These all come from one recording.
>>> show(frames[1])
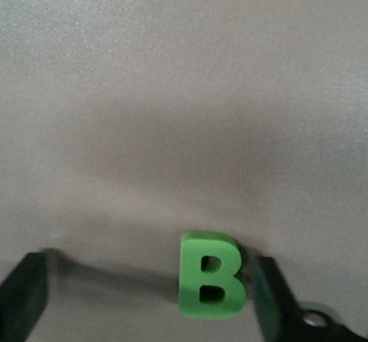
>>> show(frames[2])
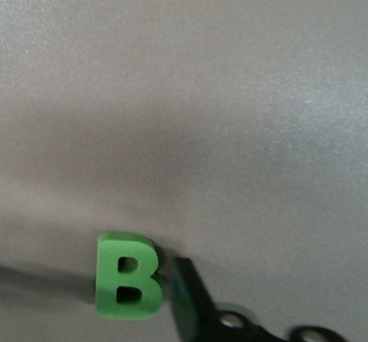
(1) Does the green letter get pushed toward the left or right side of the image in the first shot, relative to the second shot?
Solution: Right.
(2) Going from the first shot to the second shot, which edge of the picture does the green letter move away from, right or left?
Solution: Right.
